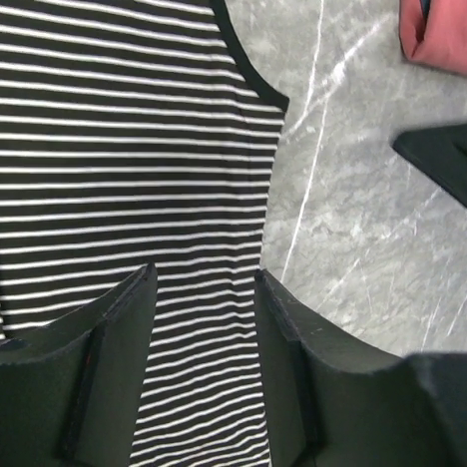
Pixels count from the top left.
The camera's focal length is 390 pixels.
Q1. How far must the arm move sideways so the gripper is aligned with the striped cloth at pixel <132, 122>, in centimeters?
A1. Left: 5.2 cm.

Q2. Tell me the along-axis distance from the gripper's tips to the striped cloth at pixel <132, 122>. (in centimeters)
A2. 13.0 cm.

